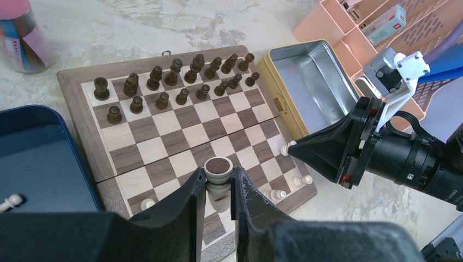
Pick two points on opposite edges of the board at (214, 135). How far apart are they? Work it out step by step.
Actual span ≈ 28.5 cm
Edges: (86, 154), (284, 126)
Apparent span = √((284 - 86)² + (154 - 126)²) = 200 px
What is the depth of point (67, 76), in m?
0.276
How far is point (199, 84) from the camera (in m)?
0.353
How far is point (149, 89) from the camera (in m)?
0.315
